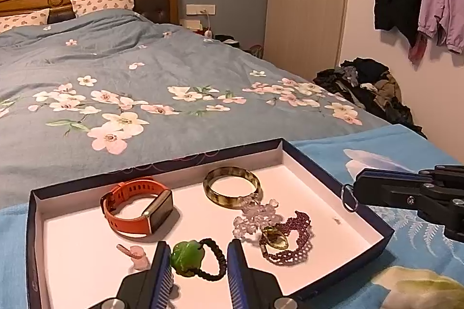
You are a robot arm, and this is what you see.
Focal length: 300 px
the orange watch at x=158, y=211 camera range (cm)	26
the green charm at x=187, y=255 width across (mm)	13
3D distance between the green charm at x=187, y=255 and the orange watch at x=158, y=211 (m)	0.15
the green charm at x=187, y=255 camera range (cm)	12
